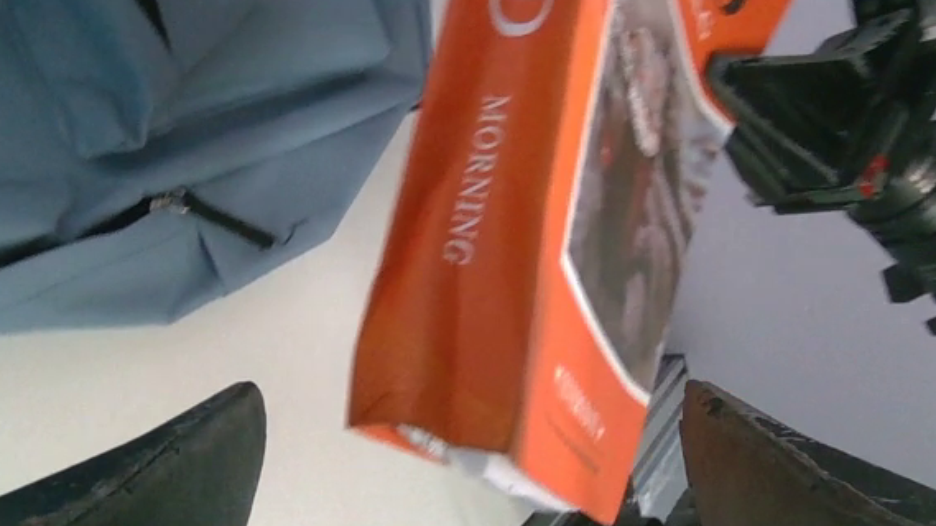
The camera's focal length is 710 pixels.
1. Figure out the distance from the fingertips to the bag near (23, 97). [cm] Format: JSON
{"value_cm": 24.0}
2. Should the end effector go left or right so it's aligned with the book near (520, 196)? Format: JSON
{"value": "right"}
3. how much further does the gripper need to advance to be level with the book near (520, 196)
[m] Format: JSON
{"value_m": 0.033}
